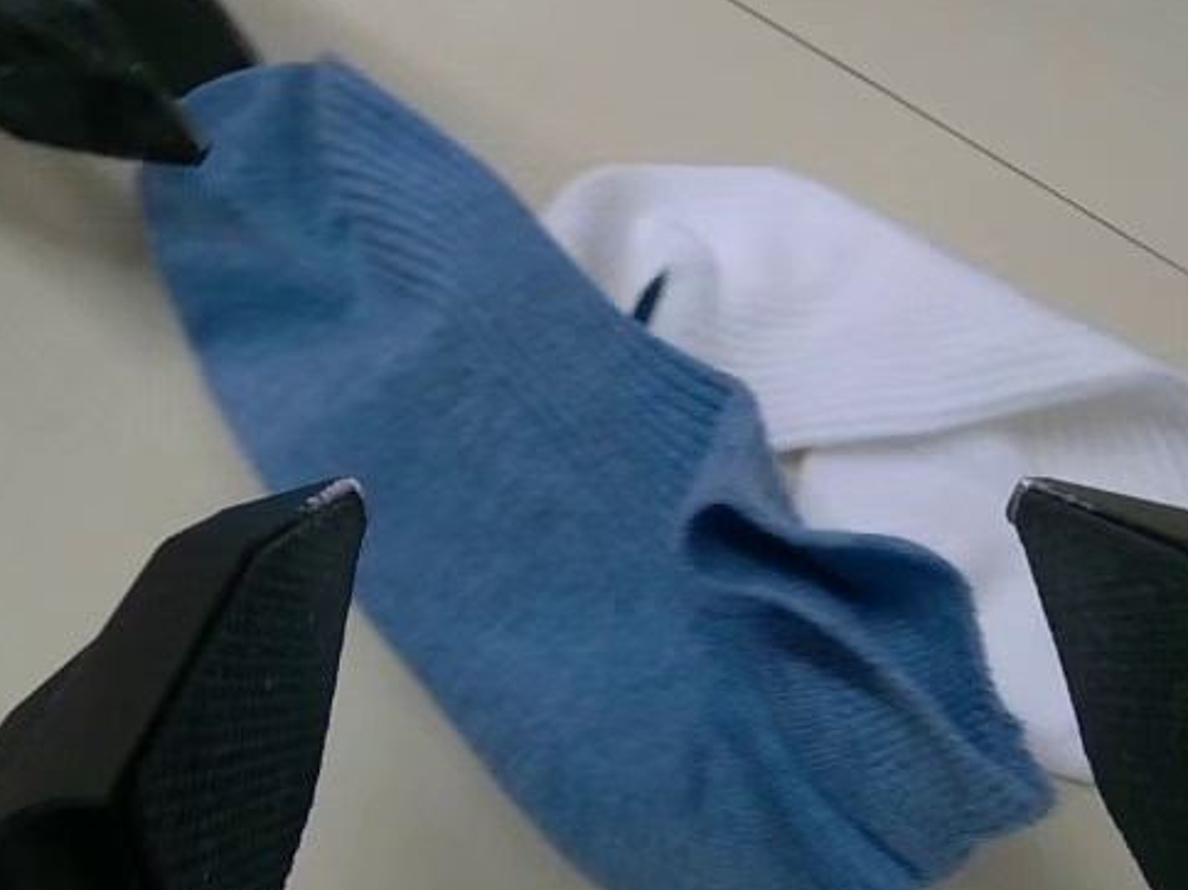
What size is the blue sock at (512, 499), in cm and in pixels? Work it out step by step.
True span ~ 19.7 cm
Edge pixels: (146, 184), (945, 872)
Span in the image = sqrt((945 - 146)**2 + (872 - 184)**2) = 1054 px
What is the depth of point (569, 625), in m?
0.160
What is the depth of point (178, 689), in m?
0.062
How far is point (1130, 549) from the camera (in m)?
0.082
